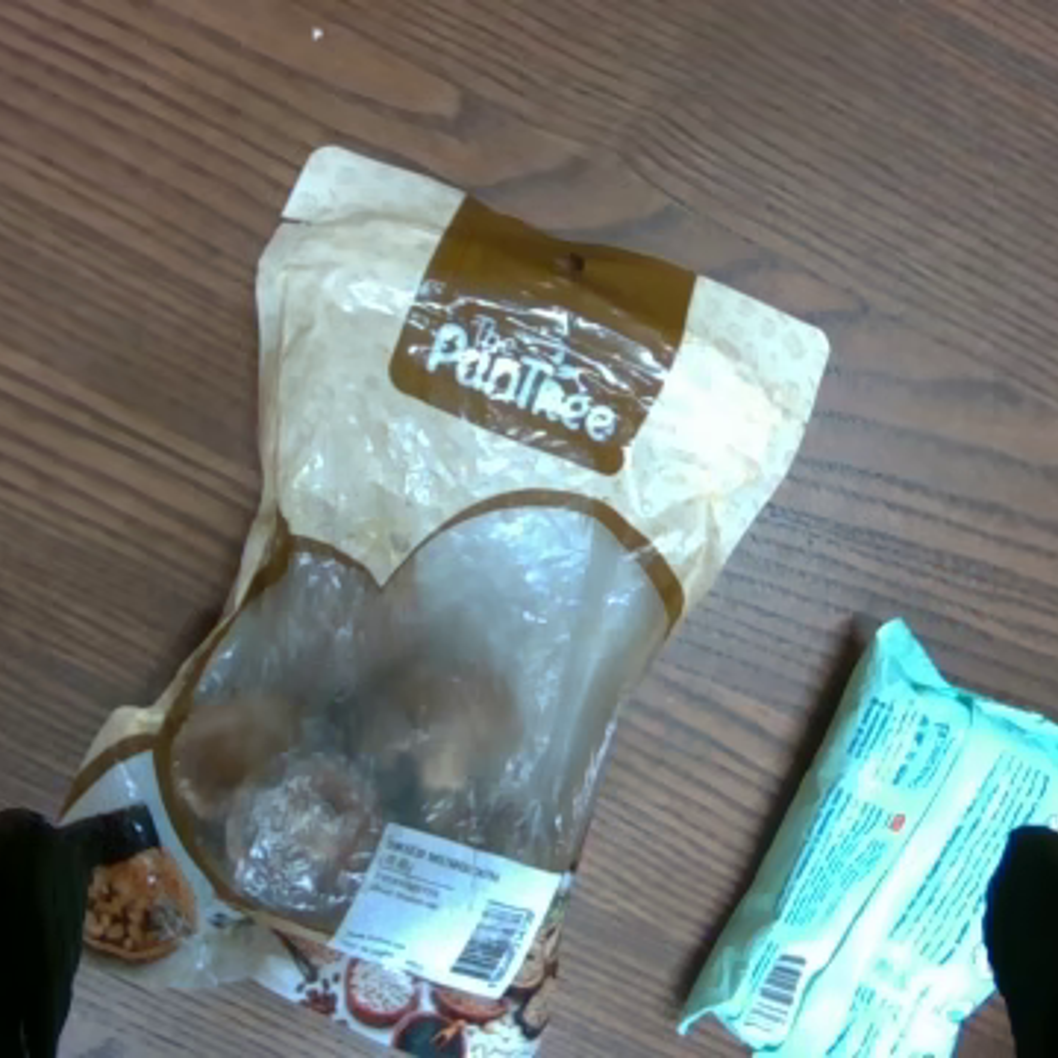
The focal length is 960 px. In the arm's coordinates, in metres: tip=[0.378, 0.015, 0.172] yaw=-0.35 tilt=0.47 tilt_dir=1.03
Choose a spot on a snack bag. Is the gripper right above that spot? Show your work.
Snack bag: pixel (539, 398)
Spot straight below the gripper: (468, 668)
Offset right in the picture ≈ 0.018 m
Offset up in the picture ≈ 0.069 m
Picture right, in the arm's axes = (cos(yaw), sin(yaw)) = (cos(-0.35), sin(-0.35)) = (0.939, -0.343)
Picture up, in the arm's axes = (-sin(yaw), cos(yaw)) = (0.343, 0.939)
Move = offset right × picture right + offset up × picture up = 0.018 × (0.939, -0.343) + 0.069 × (0.343, 0.939) = (0.041, 0.059) m
Target = tip + move = (0.378, 0.015) + (0.041, 0.059) = (0.419, 0.074) m
Distance to move = √(0.041² + 0.059²) = 0.072 m
Lined up (within 0.02 m)? 0.072 ≥ 0.02, so no
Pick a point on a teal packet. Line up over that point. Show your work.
Teal packet: pixel (847, 974)
Spot straight below the gripper: (468, 668)
Offset right in the picture ≈ 0.105 m
Offset up in the picture ≈ -0.087 m
Picture right, in the arm's axes = (cos(yaw), sin(yaw)) = (cos(-0.35), sin(-0.35)) = (0.939, -0.343)
Picture up, in the arm's axes = (-sin(yaw), cos(yaw)) = (0.343, 0.939)
Move = offset right × picture right + offset up × picture up = 0.105 × (0.939, -0.343) + (-0.087) × (0.343, 0.939) = (0.069, -0.118) m
Target = tip + move = (0.378, 0.015) + (0.069, -0.118) = (0.447, -0.103) m
Distance to move = √(0.069² + (-0.118)²) = 0.137 m
Lined up before moving (within 0.02 m)? 0.137 ≥ 0.02, so no
